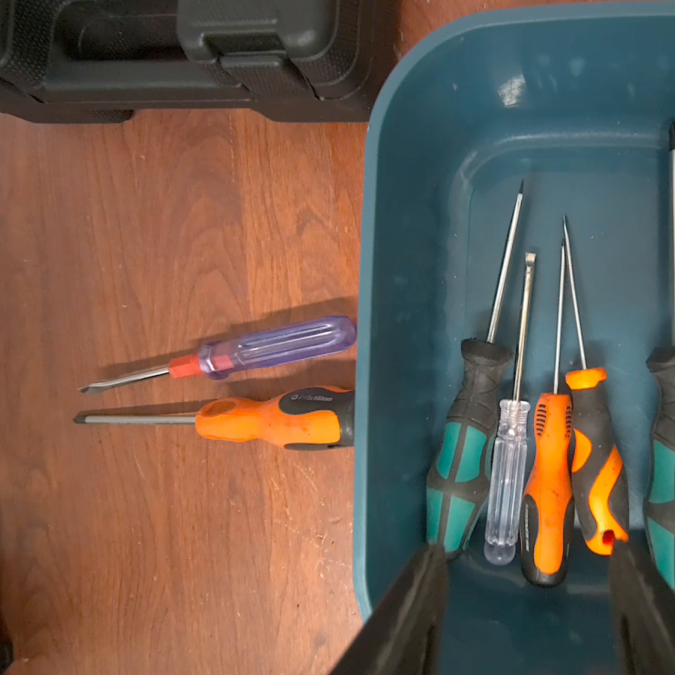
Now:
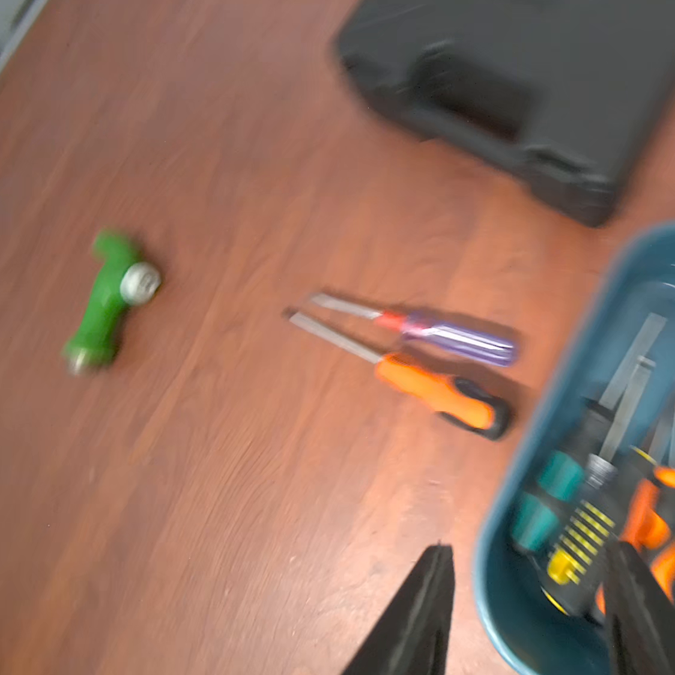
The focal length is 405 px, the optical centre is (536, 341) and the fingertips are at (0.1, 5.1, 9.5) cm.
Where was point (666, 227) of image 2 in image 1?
[419, 56]
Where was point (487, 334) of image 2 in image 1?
[308, 322]
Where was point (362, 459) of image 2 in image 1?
[247, 534]
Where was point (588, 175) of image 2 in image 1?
[295, 38]
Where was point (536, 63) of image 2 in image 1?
out of view
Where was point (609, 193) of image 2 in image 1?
[335, 49]
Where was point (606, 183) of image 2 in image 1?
[319, 37]
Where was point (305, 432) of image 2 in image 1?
[171, 538]
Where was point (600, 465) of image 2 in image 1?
[515, 410]
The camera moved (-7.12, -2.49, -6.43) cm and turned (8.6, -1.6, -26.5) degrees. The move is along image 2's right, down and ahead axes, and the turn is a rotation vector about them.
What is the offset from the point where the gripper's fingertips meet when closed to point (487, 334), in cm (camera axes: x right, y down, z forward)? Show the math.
Same point in image 1: (308, 322)
Lens distortion: small
Corrected for the turn = (308, 322) rotated by (-8.6, 1.6, 26.5) degrees = (343, 286)
Disparity in x = 343 - 487 = -144 px
Pixels from centre = 343 - 536 = -193 px
Depth = (focal length * move right - pixels from centre * move ahead) / disparity = (405 * (-7.12) - (-193) * (-6.43)) / (-144) = (-2883.6 - 1240.99) / (-144) = -4124.59 / (-144) = 28.6 cm
Right of the camera = (x - centre x) * depth / focal length = (487 - 536) * 28.6 / 405 = -3.5 cm
Down from the camera = (y - centre y) * depth / focal length = (334 - 341) * 28.6 / 405 = -0.5 cm
From the fingertips = (right, down, depth) - fingertips = (-3.5, -0.5, 28.6) - (0.1, 5.1, 9.5) = (-3.6, -5.6, 19.1) cm
If I closed now, would that point be between the fingertips? no
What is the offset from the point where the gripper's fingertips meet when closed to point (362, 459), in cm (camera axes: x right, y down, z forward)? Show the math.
Same point in image 1: (247, 534)
Lens distortion: small
Corrected for the turn = (247, 534) rotated by (-8.6, 1.6, 26.5) degrees = (176, 448)
Disparity in x = 176 - 362 = -186 px
Pixels from centre = 176 - 536 = -360 px
Depth = (focal length * move right - pixels from centre * move ahead) / disparity = (405 * (-7.12) - (-360) * (-6.43)) / (-186) = (-2883.6 - 2314.8) / (-186) = -5198.4 / (-186) = 27.9 cm
Right of the camera ~ -12.0 cm
Down from the camera ~ 7.6 cm
From the fingertips = (right, down, depth) - fingertips = (-12.0, 7.6, 27.9) - (0.1, 5.1, 9.5) = (-12.1, 2.5, 18.4) cm
If I closed now, would that point be between the fingertips? no
